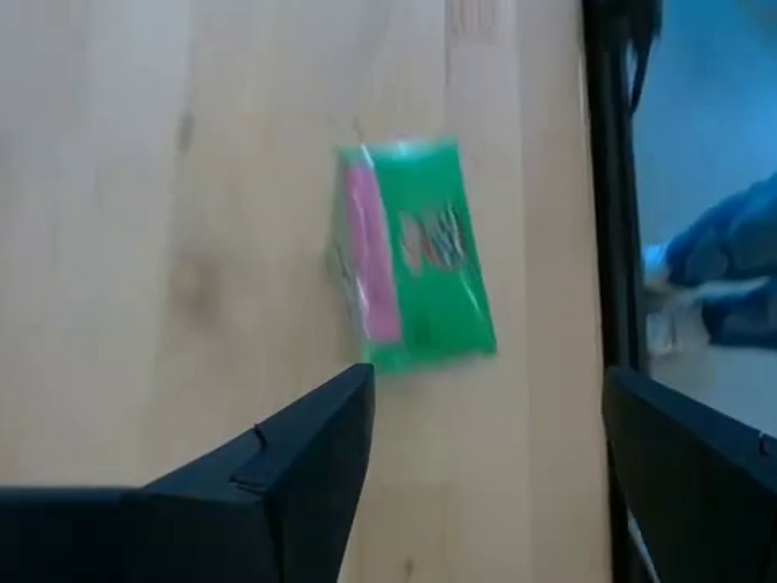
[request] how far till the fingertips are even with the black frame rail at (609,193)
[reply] 22.9 centimetres
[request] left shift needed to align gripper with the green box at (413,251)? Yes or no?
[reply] yes
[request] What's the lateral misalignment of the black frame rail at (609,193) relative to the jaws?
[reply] right by 9.5 centimetres
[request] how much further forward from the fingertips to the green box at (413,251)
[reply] 5.2 centimetres
